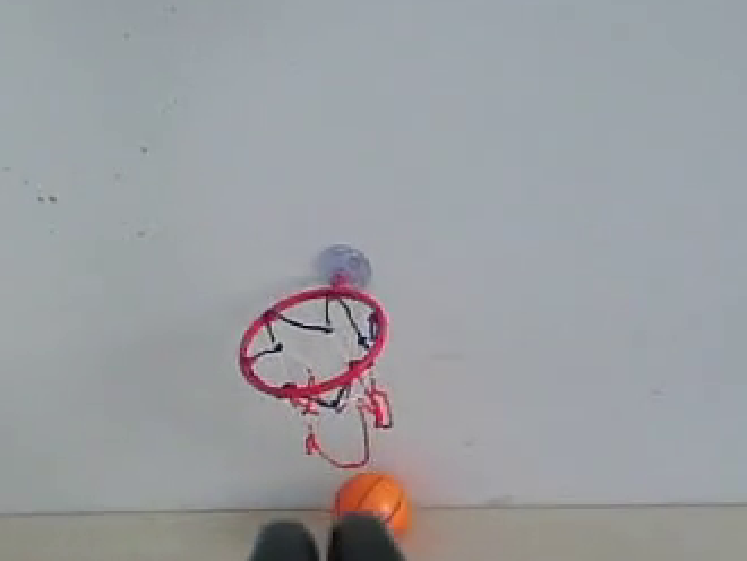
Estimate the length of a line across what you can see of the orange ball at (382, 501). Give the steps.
True size ≈ 5.9 cm
Edges: (341, 486), (411, 512)
Size in the image = √((411 - 341)² + (512 - 486)²) = 75 px
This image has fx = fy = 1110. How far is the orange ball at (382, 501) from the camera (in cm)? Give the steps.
Distance = focal length × true size / size in the image = 1110 × 5.9 / 75 = 87.3 cm
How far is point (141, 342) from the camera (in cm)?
88.9
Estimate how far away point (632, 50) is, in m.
0.647
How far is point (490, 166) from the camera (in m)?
0.715
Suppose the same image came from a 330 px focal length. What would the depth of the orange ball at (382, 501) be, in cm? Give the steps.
Distance = focal length × true size / size in the image = 330 × 5.9 / 75 = 26.0 cm
